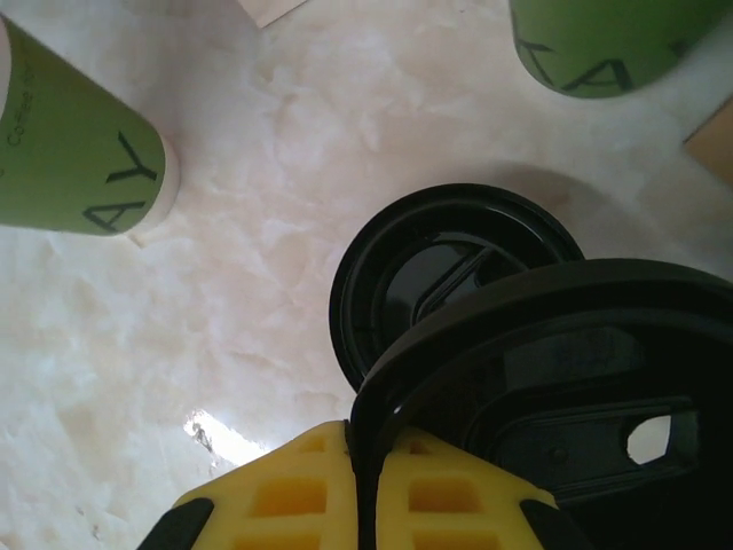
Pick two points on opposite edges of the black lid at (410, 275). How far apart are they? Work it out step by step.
Actual span: about 8.4 cm
Opposite edges: (329, 323), (533, 204)
Apparent span = sqrt((533 - 329)^2 + (323 - 204)^2) = 236 px
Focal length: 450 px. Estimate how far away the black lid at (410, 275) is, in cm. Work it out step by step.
Distance = focal length * actual span / apparent span = 450 * 8.4 / 236 = 16.0 cm
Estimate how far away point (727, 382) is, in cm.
8.6
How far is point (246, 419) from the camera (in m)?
0.212
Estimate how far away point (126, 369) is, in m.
0.235
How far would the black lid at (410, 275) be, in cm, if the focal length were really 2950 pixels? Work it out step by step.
Distance = focal length * actual span / apparent span = 2950 * 8.4 / 236 = 105.0 cm
